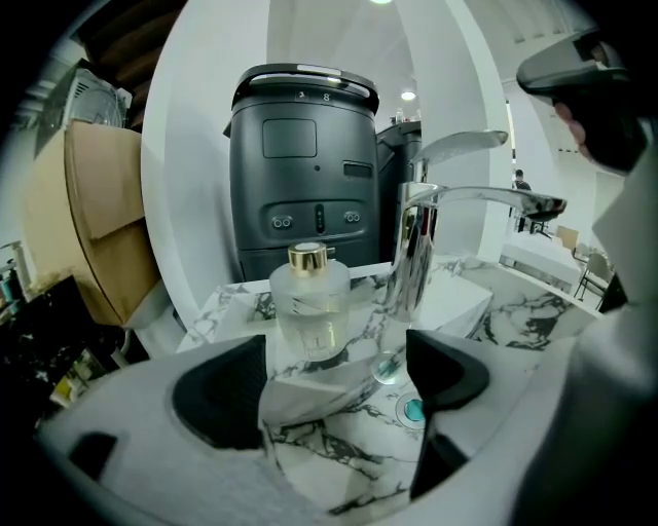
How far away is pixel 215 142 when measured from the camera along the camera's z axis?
497 millimetres

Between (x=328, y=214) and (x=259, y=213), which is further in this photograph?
(x=328, y=214)

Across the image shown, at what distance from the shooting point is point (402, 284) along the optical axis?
15.9 centimetres

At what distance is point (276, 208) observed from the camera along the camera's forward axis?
0.44 m

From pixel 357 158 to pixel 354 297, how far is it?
48.1 cm

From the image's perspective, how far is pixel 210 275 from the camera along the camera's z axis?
49.5cm

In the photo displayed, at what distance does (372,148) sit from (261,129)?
382mm

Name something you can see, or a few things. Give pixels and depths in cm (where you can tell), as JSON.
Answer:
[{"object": "tall dark grey appliance", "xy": [303, 170], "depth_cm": 42.2}, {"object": "white marble sink counter", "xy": [231, 304]}, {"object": "teal drain", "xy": [412, 409]}, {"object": "chrome tap", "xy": [428, 220], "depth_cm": 13.1}, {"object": "clear glass bottle", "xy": [307, 304]}]

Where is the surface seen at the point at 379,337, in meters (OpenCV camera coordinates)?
(0.050, 0.081, 0.151)

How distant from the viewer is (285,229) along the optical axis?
1.525 feet

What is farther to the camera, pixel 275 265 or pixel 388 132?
pixel 388 132

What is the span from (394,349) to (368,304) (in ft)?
0.23

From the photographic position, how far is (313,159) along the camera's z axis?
0.42 m

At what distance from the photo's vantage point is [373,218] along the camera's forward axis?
1.857 ft

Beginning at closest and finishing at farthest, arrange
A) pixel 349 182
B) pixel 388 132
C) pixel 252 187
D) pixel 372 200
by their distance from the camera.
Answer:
pixel 252 187, pixel 349 182, pixel 372 200, pixel 388 132

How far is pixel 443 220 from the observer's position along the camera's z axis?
416 millimetres

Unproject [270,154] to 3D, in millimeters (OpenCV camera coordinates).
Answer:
(-179, -310, 383)

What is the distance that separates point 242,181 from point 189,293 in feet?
1.22
